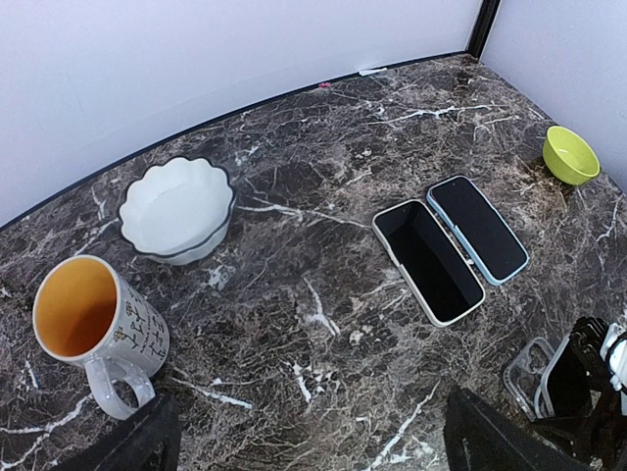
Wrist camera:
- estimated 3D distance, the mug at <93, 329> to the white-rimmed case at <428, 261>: 356 mm
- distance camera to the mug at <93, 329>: 269 mm
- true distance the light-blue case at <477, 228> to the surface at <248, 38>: 414 mm
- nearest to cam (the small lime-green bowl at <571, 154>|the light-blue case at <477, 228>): the light-blue case
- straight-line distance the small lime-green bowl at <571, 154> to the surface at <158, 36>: 685 mm
